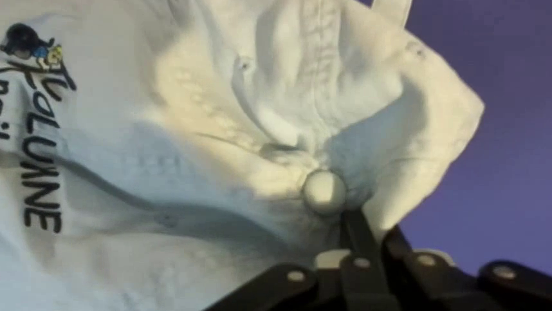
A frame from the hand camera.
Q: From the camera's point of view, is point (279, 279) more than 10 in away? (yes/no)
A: no
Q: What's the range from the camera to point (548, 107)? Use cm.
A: about 31.9 cm
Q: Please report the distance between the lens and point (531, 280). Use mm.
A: about 114 mm
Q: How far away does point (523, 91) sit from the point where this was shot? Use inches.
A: about 12.6 in
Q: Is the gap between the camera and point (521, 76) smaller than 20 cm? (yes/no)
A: no
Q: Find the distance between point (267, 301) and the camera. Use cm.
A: about 10.6 cm
